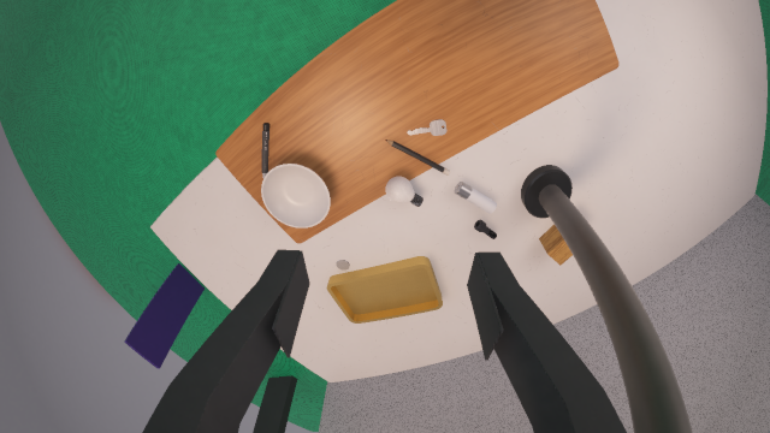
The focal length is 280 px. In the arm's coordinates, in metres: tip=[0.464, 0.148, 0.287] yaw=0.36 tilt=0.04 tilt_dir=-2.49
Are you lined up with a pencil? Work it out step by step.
Pencil: pixel (418, 156)
Going straight down, the gripper lands at: (398, 107)
Error right in the picture: about 0.030 m
Error up in the picture: about -0.069 m
Picture right, in the arm's axes = (cos(yaw), sin(yaw)) = (cos(0.36), sin(0.36)) = (0.936, 0.352)
Picture up, in the arm's axes = (-sin(yaw), cos(yaw)) = (-0.352, 0.936)
Move = error right * picture right + error up * picture up = 0.030 * (0.936, 0.352) + (-0.069) * (-0.352, 0.936) = (0.052, -0.054) m
Goal = tip + move = (0.464, 0.148) + (0.052, -0.054) = (0.516, 0.094) m
Length of the move = sqrt(0.052^2 + (-0.054)^2) = 0.075 m
Lined up (within 0.02 m)? 0.075 >= 0.02, so no
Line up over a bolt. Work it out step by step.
Bolt: pixel (484, 227)
Going straight down, the gripper lands at: (398, 107)
Error right in the picture: about 0.144 m
Error up in the picture: about -0.182 m
Picture right, in the arm's axes = (cos(yaw), sin(yaw)) = (cos(0.36), sin(0.36)) = (0.936, 0.352)
Picture up, in the arm's axes = (-sin(yaw), cos(yaw)) = (-0.352, 0.936)
Move = error right * picture right + error up * picture up = 0.144 * (0.936, 0.352) + (-0.182) * (-0.352, 0.936) = (0.199, -0.120) m
Goal = tip + move = (0.464, 0.148) + (0.199, -0.120) = (0.663, 0.028) m
Length of the move = sqrt(0.199^2 + (-0.120)^2) = 0.232 m
Lined up already (within 0.02 m)? 0.232 >= 0.02, so no
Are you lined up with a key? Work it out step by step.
Key: pixel (432, 129)
Going straight down, the gripper lands at: (398, 107)
Error right in the picture: about 0.048 m
Error up in the picture: about -0.029 m
Picture right, in the arm's axes = (cos(yaw), sin(yaw)) = (cos(0.36), sin(0.36)) = (0.936, 0.352)
Picture up, in the arm's axes = (-sin(yaw), cos(yaw)) = (-0.352, 0.936)
Move = error right * picture right + error up * picture up = 0.048 * (0.936, 0.352) + (-0.029) * (-0.352, 0.936) = (0.055, -0.010) m
Goal = tip + move = (0.464, 0.148) + (0.055, -0.010) = (0.519, 0.138) m
Length of the move = sqrt(0.055^2 + (-0.010)^2) = 0.056 m
Lined up (within 0.02 m)? 0.056 >= 0.02, so no
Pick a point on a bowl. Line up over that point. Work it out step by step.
Bowl: pixel (295, 195)
Going straight down, the gripper lands at: (398, 107)
Error right in the picture: about -0.163 m
Error up in the picture: about -0.137 m
Picture right, in the arm's axes = (cos(yaw), sin(yaw)) = (cos(0.36), sin(0.36)) = (0.936, 0.352)
Picture up, in the arm's axes = (-sin(yaw), cos(yaw)) = (-0.352, 0.936)
Move = error right * picture right + error up * picture up = -0.163 * (0.936, 0.352) + (-0.137) * (-0.352, 0.936) = (-0.104, -0.186) m
Goal = tip + move = (0.464, 0.148) + (-0.104, -0.186) = (0.360, -0.038) m
Length of the move = sqrt((-0.104)^2 + (-0.186)^2) = 0.213 m
Lined up already (within 0.02 m)? 0.213 >= 0.02, so no
